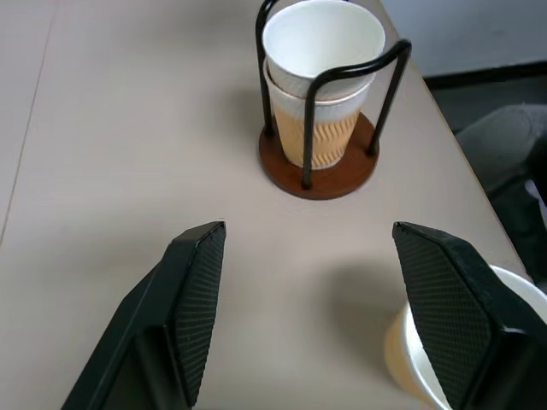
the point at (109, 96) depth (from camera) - 33.5cm
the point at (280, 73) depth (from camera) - 19.8cm
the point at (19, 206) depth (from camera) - 28.7cm
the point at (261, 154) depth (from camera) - 28.6cm
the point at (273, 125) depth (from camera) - 29.5cm
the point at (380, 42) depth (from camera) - 20.4cm
